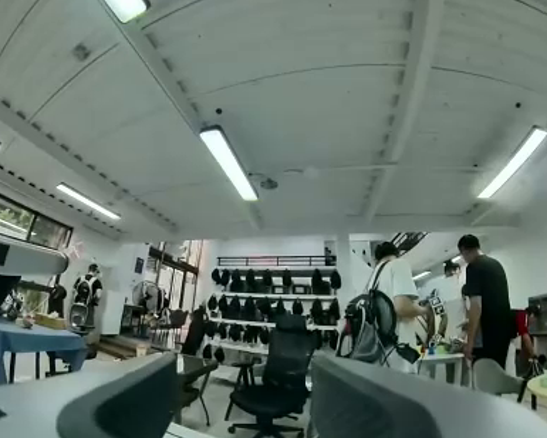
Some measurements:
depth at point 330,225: 392 cm.
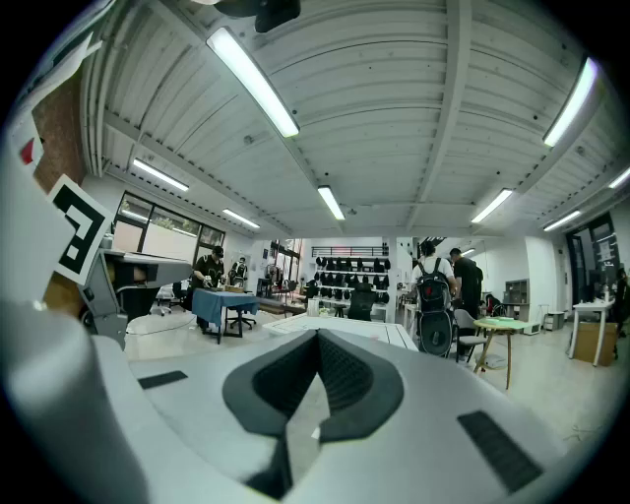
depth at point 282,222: 477 cm.
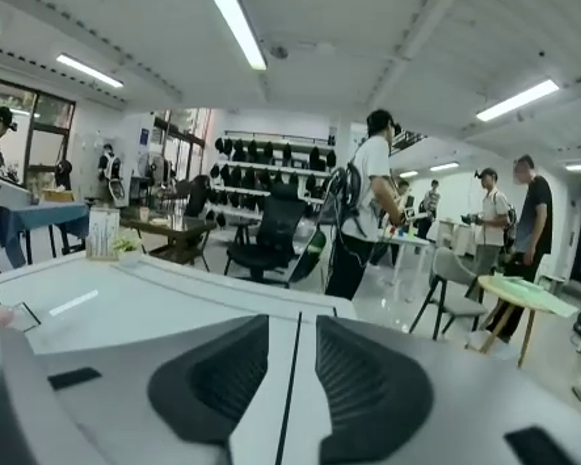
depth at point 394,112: 307 cm.
